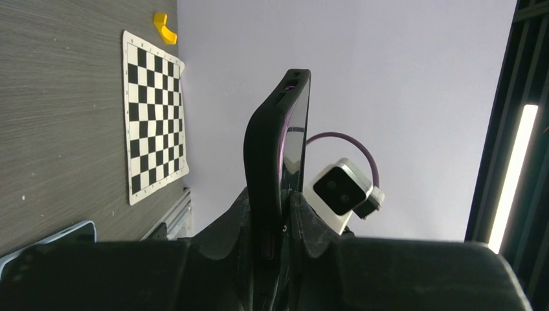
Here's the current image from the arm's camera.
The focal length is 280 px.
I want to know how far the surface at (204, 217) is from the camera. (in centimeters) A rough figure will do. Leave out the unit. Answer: 95
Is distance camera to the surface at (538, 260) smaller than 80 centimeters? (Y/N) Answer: N.
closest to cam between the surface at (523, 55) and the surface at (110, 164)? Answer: surface at (110, 164)
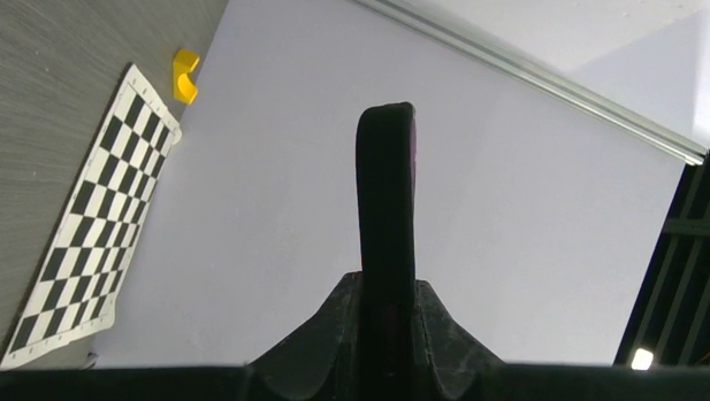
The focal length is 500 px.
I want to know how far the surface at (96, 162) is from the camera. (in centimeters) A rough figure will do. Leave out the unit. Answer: 54
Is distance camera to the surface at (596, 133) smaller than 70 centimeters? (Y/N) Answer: N.
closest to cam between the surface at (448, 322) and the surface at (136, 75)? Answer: surface at (448, 322)
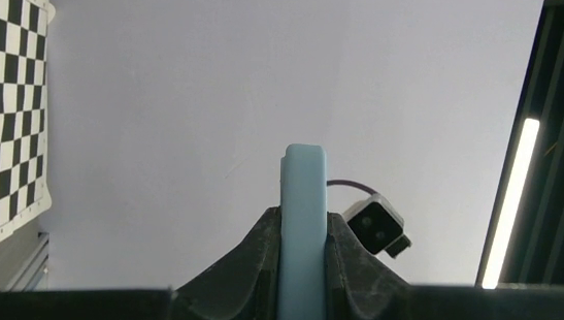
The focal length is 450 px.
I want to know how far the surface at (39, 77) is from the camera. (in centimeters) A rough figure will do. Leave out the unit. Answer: 69
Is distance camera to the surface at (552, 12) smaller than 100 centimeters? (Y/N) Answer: N.
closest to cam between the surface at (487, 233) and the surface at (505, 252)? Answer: surface at (487, 233)
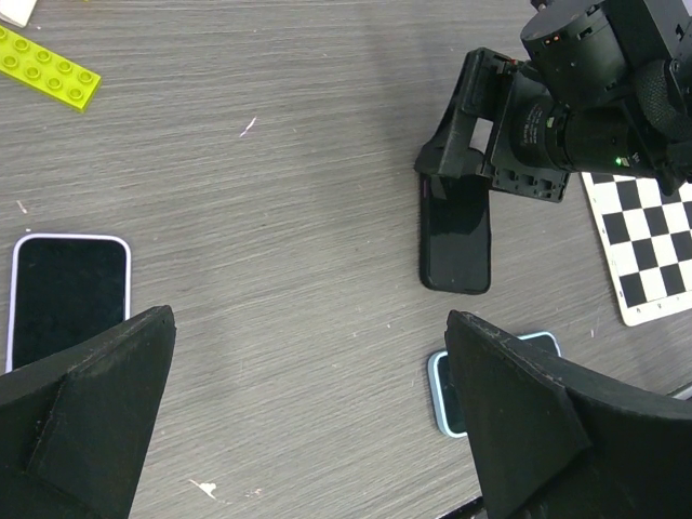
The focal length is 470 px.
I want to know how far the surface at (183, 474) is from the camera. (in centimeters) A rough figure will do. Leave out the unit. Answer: 33
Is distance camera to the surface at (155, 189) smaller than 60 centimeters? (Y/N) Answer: Y.
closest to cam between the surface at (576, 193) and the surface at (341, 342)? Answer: surface at (341, 342)
